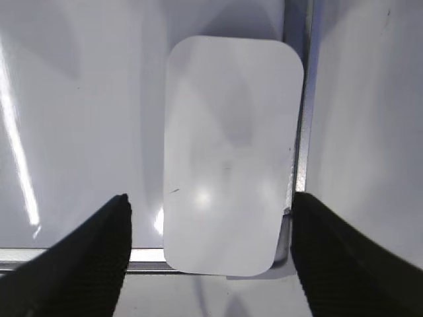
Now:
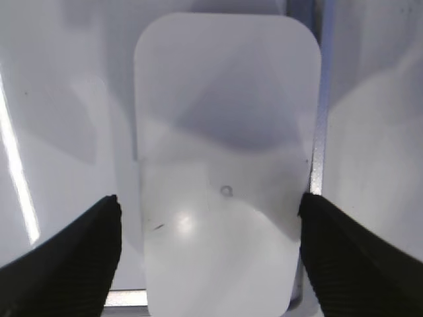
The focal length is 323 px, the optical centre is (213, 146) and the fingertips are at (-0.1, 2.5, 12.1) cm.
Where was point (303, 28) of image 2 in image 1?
[292, 53]
